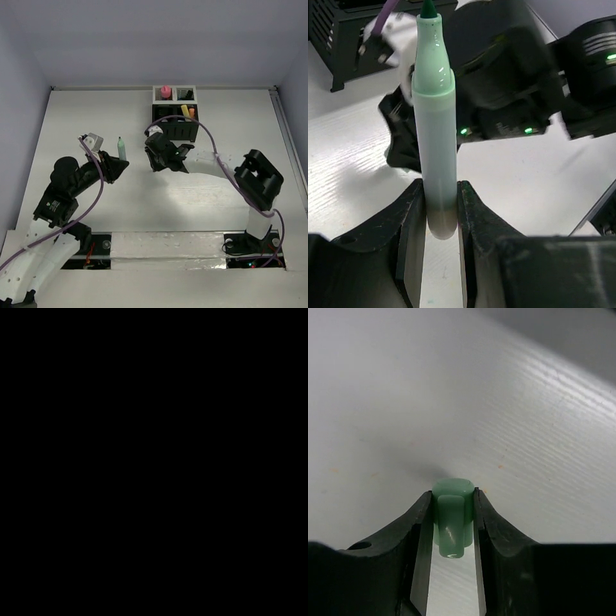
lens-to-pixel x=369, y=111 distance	42.6 cm
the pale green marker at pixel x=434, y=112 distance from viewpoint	9.3 cm
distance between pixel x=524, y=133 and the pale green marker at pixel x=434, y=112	16.5 cm
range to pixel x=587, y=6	73.1 cm
